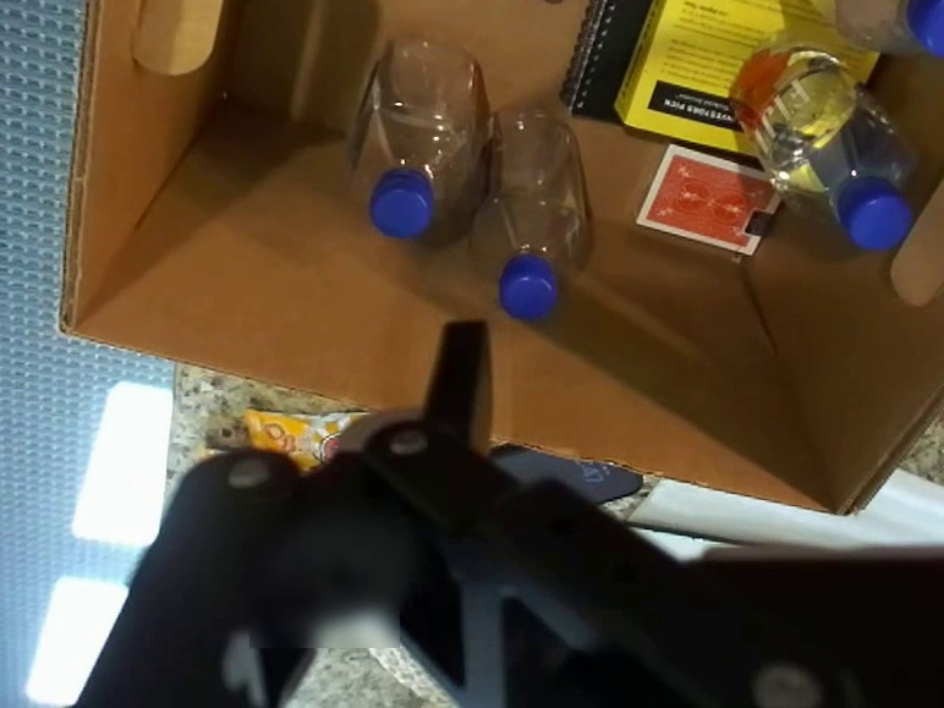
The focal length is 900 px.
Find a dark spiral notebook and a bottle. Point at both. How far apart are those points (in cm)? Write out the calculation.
Dark spiral notebook: pixel (605, 37), depth ~ 55.0 cm
Bottle: pixel (834, 153), depth ~ 43.9 cm
Gap in the image plane ~ 13.8 cm
Depth gap = 55.0 - 43.9 = 11.1 cm
Total distance = sqrt(gap in the image plane**2 + depth gap**2) = sqrt(13.8**2 + 11.1**2) = 17.7 cm
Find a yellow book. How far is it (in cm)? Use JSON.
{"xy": [719, 12], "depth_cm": 53.1}
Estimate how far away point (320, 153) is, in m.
0.566
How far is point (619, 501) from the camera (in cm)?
65.0
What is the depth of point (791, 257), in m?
0.580
